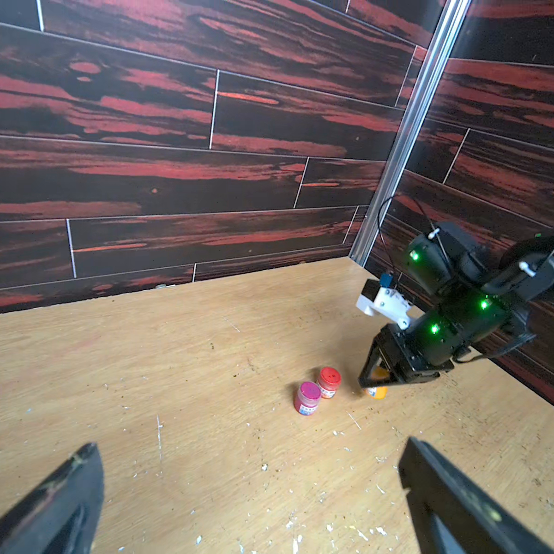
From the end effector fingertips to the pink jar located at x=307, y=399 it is 36.2 cm.
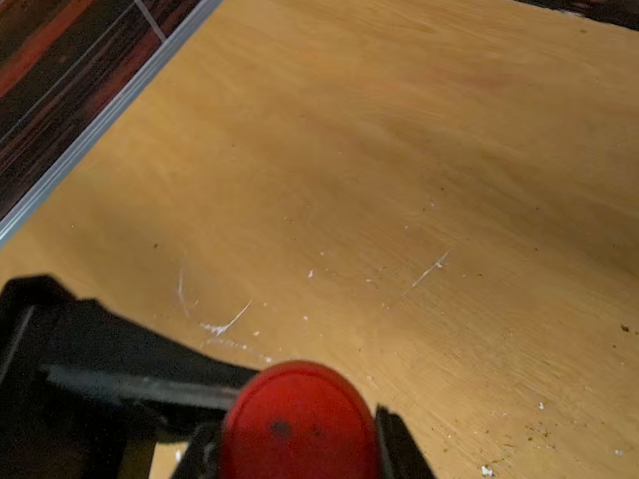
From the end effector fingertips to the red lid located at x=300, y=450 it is 1.3 cm.
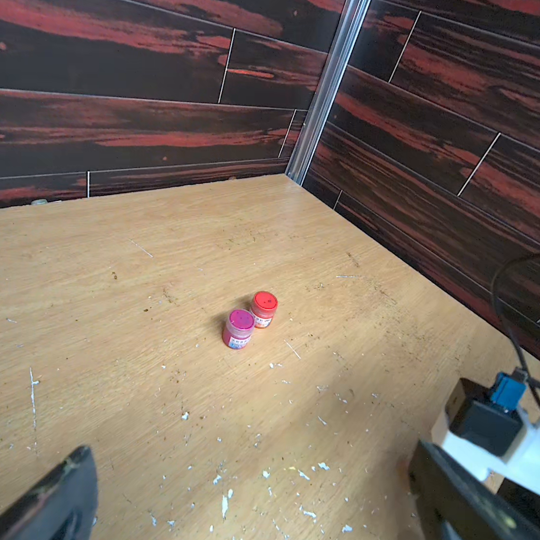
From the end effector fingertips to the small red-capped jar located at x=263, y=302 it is 31.9 cm.
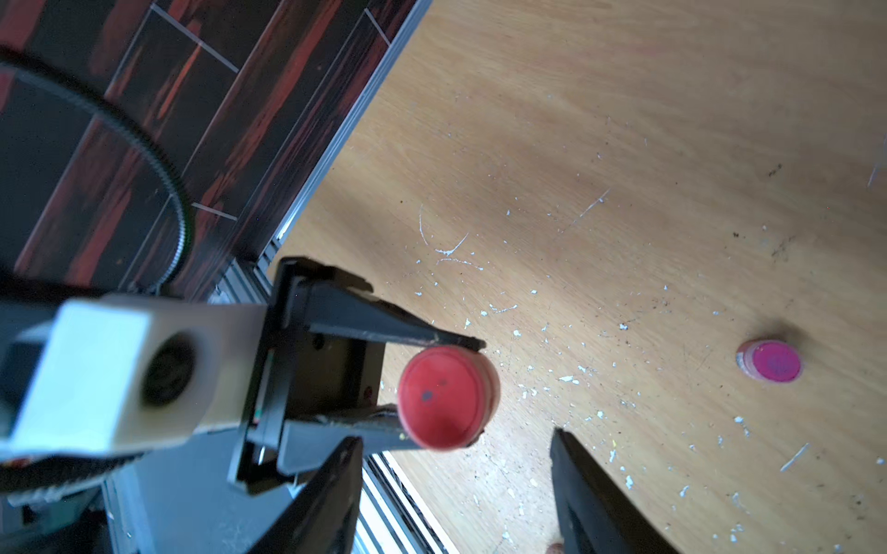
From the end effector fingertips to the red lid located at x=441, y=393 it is 1.6 cm.
